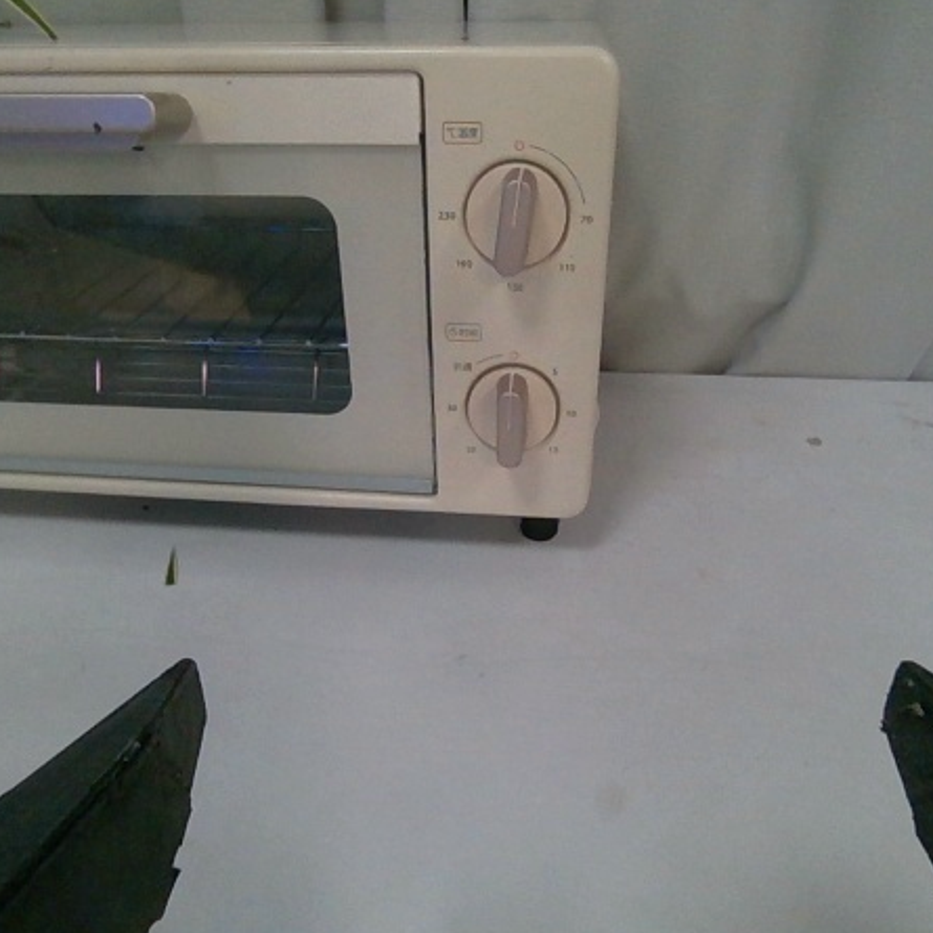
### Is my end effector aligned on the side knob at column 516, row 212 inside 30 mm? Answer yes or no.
yes

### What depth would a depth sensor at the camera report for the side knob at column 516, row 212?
280 mm

